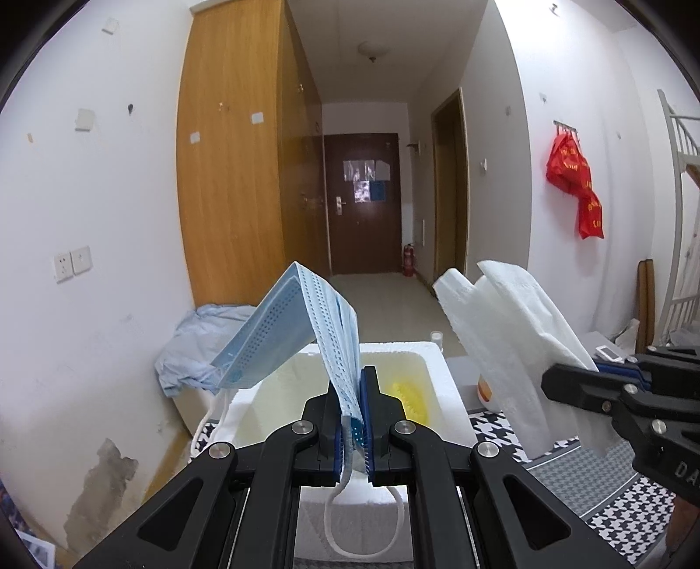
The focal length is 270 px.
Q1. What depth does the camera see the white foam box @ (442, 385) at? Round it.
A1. 0.2 m

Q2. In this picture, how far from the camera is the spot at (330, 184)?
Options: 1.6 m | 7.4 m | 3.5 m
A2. 3.5 m

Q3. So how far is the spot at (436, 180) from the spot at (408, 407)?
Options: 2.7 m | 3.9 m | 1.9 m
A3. 2.7 m

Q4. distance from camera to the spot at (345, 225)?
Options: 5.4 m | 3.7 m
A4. 3.7 m

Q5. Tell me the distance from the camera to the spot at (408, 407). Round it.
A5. 0.2 m

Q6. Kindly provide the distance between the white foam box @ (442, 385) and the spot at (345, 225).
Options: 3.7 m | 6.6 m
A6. 3.7 m

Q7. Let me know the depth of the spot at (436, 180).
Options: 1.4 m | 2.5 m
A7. 2.5 m

